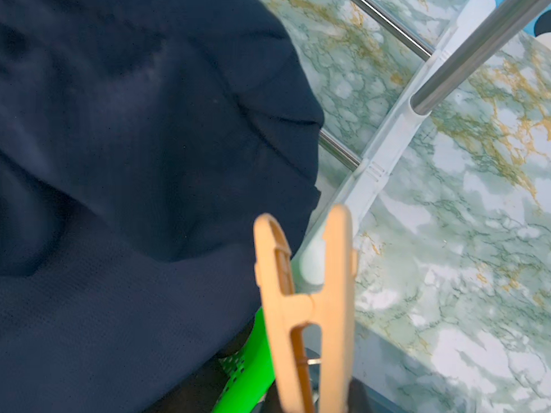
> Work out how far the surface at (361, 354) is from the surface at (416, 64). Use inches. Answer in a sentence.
It comes to 12.5 in.
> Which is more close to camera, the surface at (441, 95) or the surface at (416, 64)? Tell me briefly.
Should be the surface at (441, 95).
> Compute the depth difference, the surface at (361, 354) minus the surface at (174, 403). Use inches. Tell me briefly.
4.8 in more distance.
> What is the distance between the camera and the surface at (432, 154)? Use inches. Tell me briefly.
About 16.6 in.
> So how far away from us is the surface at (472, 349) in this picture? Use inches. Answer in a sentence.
The surface at (472, 349) sits about 14.9 in away.
